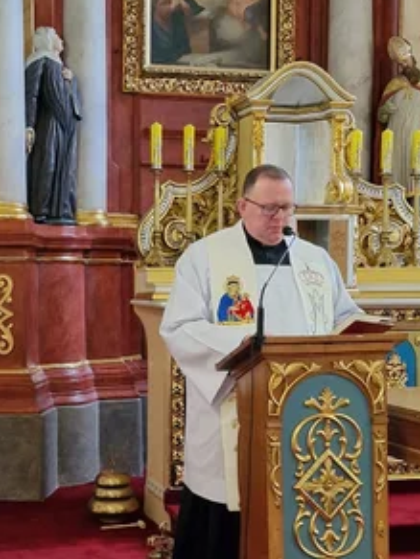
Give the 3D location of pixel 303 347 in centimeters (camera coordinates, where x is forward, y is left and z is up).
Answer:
(298, -28, -21)

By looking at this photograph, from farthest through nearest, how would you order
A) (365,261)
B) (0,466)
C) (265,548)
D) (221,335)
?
(365,261)
(0,466)
(221,335)
(265,548)

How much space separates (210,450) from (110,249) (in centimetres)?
445

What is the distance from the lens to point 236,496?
3368mm

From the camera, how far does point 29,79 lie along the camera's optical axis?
24.0ft

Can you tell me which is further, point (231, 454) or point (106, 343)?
point (106, 343)

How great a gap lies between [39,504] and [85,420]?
0.91 m

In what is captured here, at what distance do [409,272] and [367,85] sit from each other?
216cm

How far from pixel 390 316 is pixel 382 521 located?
3370 millimetres

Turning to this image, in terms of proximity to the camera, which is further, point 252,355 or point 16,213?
point 16,213

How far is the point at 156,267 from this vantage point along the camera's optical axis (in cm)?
641

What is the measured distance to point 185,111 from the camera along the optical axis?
28.1 feet

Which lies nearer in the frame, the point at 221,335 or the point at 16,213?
the point at 221,335

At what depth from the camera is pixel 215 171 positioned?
687 cm

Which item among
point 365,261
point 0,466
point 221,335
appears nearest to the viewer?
point 221,335

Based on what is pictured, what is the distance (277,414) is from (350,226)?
4.12m

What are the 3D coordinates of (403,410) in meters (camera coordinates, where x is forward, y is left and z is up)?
(3.34, -0.64, -0.44)

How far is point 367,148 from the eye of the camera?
888 cm

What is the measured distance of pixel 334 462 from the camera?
9.99ft

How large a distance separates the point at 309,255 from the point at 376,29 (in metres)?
5.55

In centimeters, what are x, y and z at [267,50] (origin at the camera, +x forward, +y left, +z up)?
(880, -49, 201)

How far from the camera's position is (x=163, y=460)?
5.58m

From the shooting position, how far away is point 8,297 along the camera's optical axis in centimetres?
673
